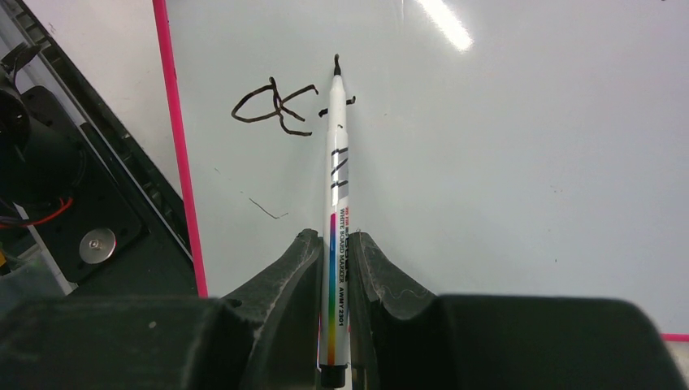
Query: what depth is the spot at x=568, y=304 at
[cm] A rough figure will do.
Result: 3 cm
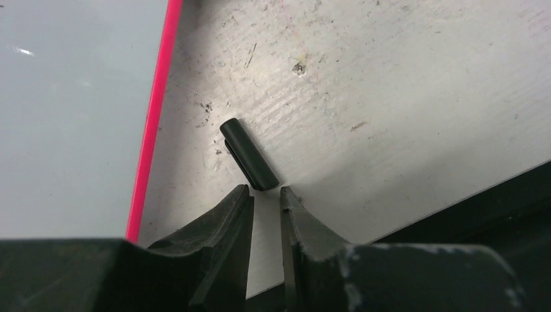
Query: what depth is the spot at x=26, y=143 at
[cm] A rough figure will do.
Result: 11 cm
